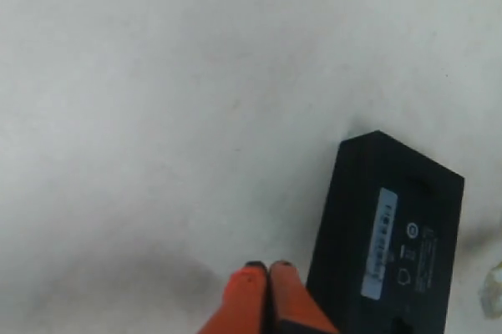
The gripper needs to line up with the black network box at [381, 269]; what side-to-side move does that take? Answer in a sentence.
The side offset from the fingertips to the black network box works out to 0.04 m to the right.
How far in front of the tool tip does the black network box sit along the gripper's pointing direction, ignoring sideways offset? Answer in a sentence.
Projected onto the approach axis, the distance from the fingertips to the black network box comes to 0.02 m.
